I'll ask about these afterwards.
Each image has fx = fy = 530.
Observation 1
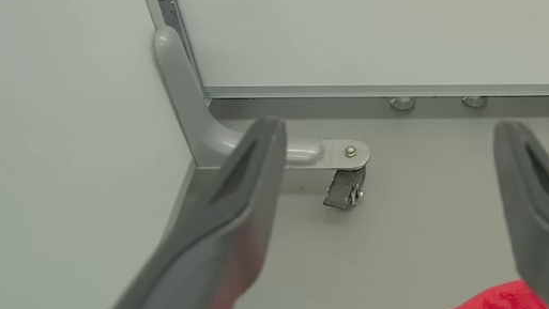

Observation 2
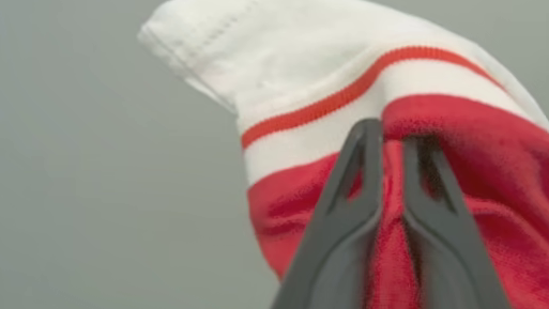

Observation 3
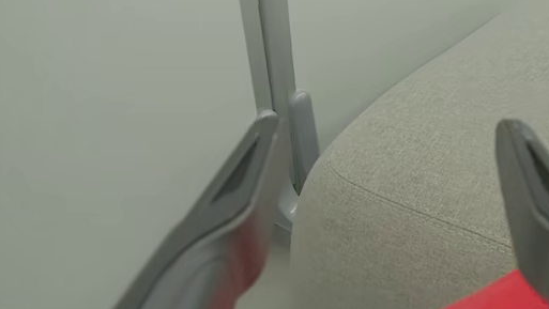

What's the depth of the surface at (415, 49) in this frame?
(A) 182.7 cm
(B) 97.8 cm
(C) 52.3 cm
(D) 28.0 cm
(B) 97.8 cm
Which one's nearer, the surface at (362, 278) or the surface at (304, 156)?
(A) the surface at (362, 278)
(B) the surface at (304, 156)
(A) the surface at (362, 278)
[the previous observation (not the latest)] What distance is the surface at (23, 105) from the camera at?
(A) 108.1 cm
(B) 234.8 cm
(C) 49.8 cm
(C) 49.8 cm
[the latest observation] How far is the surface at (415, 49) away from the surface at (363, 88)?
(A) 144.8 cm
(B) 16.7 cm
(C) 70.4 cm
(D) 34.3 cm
(B) 16.7 cm
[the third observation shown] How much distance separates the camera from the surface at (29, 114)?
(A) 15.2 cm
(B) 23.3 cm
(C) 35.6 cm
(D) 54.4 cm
(D) 54.4 cm
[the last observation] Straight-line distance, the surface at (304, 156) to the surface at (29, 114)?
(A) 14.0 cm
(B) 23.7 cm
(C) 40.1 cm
(C) 40.1 cm
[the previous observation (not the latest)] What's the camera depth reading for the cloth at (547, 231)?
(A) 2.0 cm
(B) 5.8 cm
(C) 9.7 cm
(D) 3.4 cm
(C) 9.7 cm
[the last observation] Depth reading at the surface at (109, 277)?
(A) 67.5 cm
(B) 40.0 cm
(A) 67.5 cm
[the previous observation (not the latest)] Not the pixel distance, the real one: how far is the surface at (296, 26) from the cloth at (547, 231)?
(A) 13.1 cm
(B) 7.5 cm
(B) 7.5 cm
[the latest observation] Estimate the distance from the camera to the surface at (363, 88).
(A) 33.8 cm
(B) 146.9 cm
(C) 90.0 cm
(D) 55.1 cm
(C) 90.0 cm
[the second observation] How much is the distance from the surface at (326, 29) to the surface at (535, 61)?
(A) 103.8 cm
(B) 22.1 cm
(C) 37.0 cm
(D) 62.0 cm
(D) 62.0 cm
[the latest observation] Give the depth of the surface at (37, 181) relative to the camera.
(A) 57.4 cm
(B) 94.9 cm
(A) 57.4 cm
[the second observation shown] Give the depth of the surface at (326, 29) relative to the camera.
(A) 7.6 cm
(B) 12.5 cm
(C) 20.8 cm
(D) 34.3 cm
(B) 12.5 cm
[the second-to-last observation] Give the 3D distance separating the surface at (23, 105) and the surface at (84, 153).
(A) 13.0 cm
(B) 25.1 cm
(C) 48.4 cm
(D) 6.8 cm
(D) 6.8 cm
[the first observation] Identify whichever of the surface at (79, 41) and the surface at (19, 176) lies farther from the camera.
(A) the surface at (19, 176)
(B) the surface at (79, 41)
(B) the surface at (79, 41)
